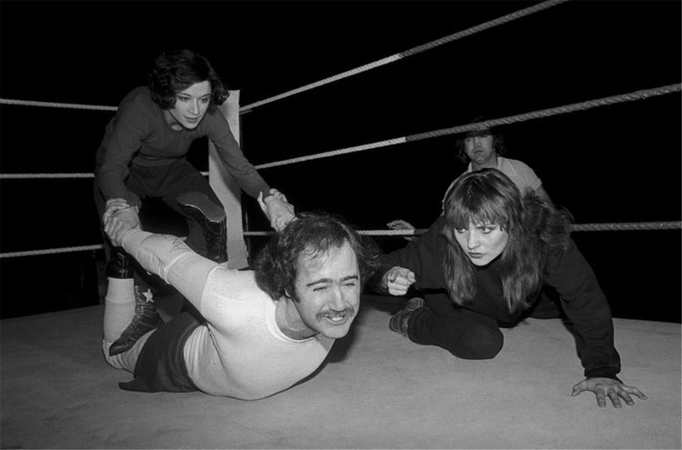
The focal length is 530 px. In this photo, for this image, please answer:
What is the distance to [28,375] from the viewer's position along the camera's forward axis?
4.30 feet

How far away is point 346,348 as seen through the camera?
4.62 ft

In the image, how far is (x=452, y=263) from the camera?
1271mm

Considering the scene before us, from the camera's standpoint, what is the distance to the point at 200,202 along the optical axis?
1.54 meters

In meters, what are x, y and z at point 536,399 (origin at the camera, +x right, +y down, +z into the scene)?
(0.38, 0.34, 1.04)

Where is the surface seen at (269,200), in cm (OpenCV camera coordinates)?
(-19, -7, 142)

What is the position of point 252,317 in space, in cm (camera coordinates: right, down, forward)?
(-16, 17, 97)

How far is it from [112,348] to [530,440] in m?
0.98

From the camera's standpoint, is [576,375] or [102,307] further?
[102,307]

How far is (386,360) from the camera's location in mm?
1311

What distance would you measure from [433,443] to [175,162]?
1.19 meters

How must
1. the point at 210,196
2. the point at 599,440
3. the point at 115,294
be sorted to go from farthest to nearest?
the point at 210,196, the point at 115,294, the point at 599,440

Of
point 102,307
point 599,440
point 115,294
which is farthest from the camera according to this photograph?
point 102,307

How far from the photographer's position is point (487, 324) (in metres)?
1.34

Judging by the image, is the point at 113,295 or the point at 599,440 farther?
the point at 113,295

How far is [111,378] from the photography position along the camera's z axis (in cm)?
127

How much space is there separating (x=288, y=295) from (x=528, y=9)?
0.92 metres

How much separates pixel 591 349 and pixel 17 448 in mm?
1105

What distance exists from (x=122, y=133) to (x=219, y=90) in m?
0.28

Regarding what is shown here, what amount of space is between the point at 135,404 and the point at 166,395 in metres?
0.07

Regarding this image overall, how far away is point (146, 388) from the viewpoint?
45.6 inches

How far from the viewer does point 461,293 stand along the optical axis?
127 centimetres

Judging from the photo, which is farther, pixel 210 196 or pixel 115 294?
pixel 210 196
